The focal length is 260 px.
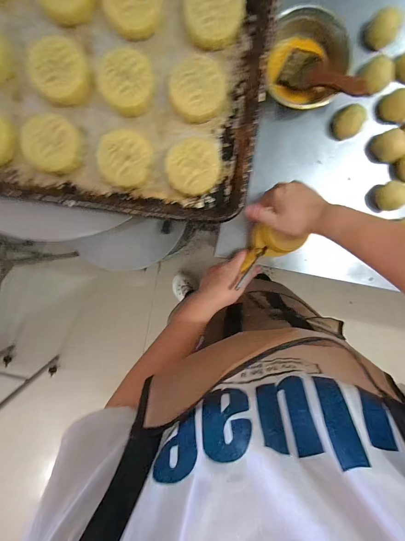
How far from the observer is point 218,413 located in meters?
0.226

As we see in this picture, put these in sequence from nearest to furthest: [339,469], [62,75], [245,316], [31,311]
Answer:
[339,469], [62,75], [245,316], [31,311]

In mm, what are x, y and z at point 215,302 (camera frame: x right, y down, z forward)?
(21, 54, 445)

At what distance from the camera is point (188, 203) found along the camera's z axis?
34.6cm

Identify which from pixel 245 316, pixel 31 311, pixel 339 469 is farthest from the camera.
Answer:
pixel 31 311

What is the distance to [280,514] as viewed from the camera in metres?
0.159

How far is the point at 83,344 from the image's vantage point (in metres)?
1.547

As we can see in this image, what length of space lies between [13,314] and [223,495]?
149.9 centimetres

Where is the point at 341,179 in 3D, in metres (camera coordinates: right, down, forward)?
(0.282, -0.185, 0.532)

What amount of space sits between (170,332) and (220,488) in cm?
24.3

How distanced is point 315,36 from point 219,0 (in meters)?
0.271

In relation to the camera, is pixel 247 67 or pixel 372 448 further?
pixel 247 67

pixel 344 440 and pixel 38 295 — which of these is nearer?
pixel 344 440

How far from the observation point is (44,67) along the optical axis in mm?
304

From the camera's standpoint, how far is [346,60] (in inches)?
18.16

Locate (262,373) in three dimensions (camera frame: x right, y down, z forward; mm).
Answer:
(60, 104, 264)

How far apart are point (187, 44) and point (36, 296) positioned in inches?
56.79

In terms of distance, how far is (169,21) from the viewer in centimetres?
31.2

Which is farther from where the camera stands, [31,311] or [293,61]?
[31,311]

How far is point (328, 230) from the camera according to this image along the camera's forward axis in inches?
14.24

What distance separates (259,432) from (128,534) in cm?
11.4

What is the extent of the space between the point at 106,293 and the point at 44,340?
0.419m

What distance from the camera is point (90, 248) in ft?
4.503
